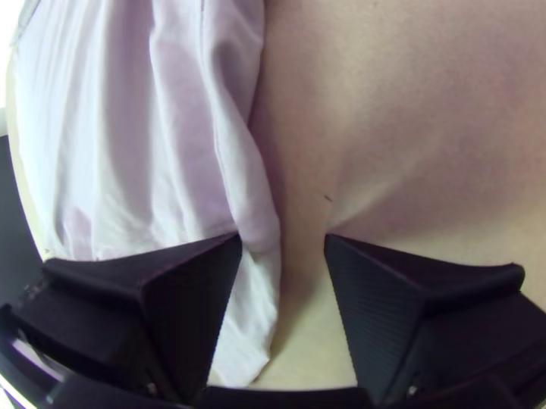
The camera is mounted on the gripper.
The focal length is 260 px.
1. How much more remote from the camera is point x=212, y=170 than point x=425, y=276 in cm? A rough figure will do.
roughly 6 centimetres
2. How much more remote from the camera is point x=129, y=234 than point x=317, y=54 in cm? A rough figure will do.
roughly 7 centimetres
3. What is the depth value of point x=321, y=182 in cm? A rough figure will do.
roughly 11 centimetres
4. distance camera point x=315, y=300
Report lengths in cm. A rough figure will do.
roughly 13 centimetres
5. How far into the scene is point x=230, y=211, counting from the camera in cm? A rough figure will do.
roughly 12 centimetres
